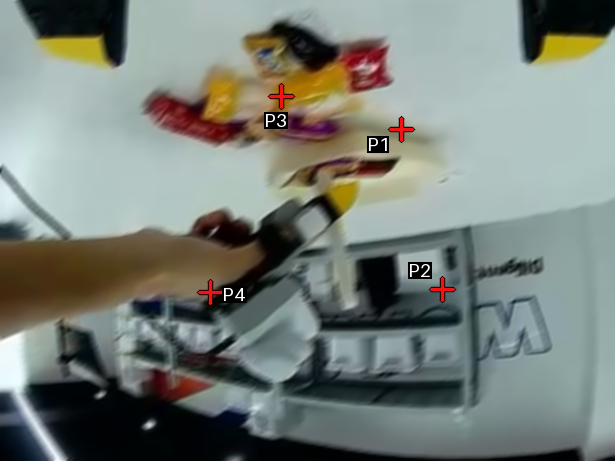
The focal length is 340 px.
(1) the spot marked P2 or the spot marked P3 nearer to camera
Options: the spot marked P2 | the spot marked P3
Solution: the spot marked P3
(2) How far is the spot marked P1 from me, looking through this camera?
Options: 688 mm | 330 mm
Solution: 330 mm
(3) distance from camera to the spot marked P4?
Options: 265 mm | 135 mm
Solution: 265 mm
